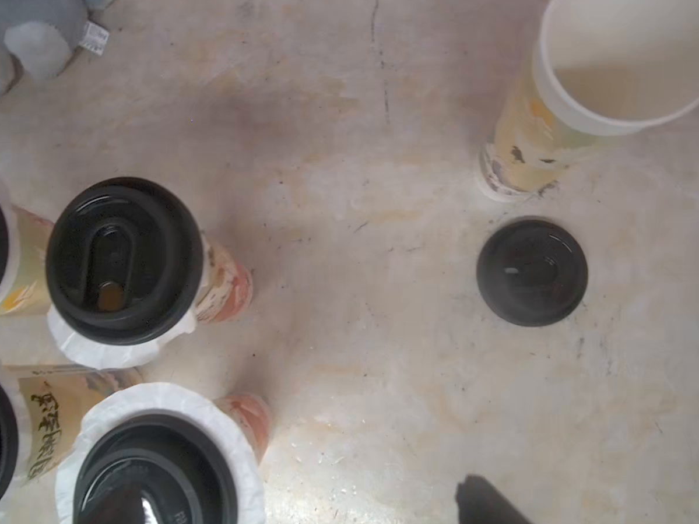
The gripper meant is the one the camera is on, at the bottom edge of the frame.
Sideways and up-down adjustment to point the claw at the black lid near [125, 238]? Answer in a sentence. Centering the claw on the black lid near [125, 238] means moving it 9.4 cm left and 1.7 cm up.
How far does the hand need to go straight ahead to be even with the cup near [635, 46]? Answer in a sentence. In the pointing direction, the distance still to close between the jaws and the cup near [635, 46] is 17.9 cm.
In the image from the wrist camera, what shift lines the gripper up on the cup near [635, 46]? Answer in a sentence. Aiming the tool tip at the cup near [635, 46] without moving forward requires 17.9 cm right and 10.4 cm up.
